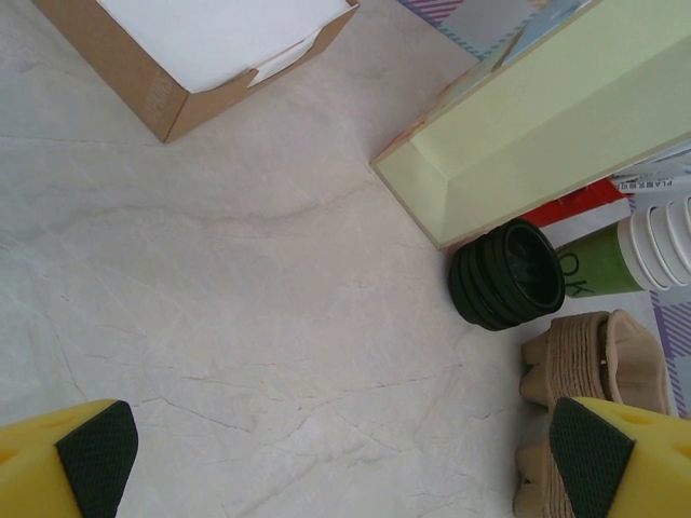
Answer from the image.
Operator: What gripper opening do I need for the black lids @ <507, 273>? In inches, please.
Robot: ~4.2 inches
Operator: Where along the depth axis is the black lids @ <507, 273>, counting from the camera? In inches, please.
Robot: ~13.9 inches
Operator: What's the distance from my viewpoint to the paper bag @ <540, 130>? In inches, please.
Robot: ~11.7 inches
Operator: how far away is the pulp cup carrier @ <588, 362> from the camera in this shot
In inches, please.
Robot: ~14.3 inches
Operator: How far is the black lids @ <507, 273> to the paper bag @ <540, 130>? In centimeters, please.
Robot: ~11.7 centimeters
